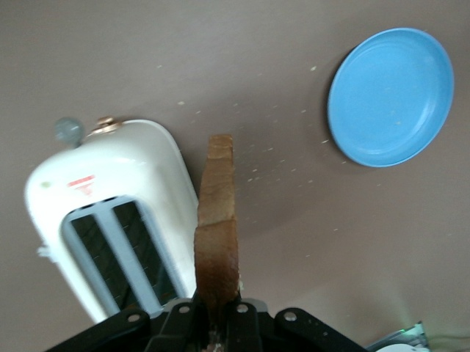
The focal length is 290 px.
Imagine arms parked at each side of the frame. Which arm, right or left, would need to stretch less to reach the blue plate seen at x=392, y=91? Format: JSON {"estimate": "right"}
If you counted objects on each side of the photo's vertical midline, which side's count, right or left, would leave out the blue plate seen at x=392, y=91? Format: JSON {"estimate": "left"}
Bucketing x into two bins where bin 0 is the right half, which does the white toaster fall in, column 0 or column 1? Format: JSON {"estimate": "column 1"}
